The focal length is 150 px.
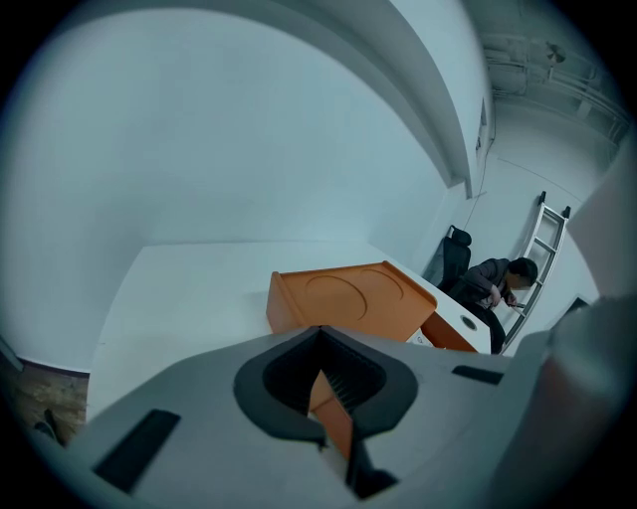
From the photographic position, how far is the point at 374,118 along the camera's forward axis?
399mm

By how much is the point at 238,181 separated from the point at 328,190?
0.268 m

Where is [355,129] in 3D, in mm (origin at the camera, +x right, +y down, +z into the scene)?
(117, -396, 392)

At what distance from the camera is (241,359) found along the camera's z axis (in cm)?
5.5

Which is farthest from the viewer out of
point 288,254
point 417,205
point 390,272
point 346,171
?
point 417,205

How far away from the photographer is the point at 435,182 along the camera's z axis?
855 mm

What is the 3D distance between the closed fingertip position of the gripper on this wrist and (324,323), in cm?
4.5

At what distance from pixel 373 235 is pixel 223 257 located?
0.643 m

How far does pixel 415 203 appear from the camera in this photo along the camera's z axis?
0.815m

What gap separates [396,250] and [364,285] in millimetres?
864

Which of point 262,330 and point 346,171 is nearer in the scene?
point 262,330

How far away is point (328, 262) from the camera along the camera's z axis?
0.420 metres

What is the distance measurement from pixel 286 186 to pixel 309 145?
5.05 inches

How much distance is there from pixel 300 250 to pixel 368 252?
297 mm

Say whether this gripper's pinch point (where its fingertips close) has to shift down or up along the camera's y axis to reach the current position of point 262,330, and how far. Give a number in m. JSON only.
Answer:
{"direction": "down", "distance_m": 0.055}

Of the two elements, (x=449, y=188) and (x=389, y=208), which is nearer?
(x=389, y=208)

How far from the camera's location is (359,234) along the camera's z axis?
0.651 m

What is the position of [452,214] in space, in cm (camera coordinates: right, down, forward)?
(143.8, -42.8, 128.2)

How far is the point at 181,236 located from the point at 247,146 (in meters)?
0.263

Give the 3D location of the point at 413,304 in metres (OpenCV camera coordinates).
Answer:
(0.152, 0.082, 0.212)

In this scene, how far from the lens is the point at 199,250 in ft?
0.960

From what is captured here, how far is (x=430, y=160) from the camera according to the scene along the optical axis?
27.60 inches

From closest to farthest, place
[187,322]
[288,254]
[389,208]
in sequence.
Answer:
[187,322]
[288,254]
[389,208]

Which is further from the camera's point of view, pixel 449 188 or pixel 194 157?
pixel 449 188

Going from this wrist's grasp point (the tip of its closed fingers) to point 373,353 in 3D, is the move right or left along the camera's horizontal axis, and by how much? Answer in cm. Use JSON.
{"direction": "right", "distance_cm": 1.9}

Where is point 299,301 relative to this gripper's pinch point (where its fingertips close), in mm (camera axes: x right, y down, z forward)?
(-30, 1, 55)

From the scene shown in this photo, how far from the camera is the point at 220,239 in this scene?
0.349 metres
